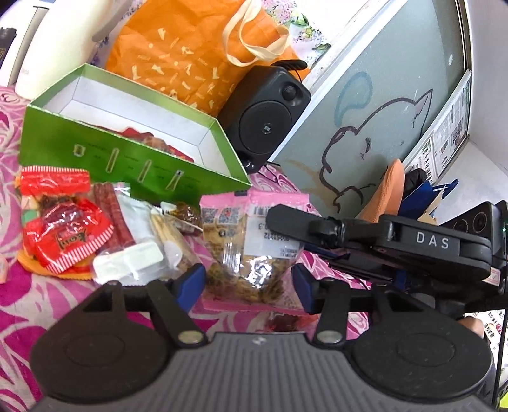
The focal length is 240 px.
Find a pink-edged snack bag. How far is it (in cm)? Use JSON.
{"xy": [249, 276], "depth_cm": 13.7}
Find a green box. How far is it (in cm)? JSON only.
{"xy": [193, 131], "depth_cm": 42.4}
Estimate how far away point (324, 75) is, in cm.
58.9
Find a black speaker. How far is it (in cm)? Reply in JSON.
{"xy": [269, 100], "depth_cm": 42.6}
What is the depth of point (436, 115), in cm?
108.2
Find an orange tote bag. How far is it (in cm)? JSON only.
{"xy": [191, 50], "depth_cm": 35.7}
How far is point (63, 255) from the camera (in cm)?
11.5
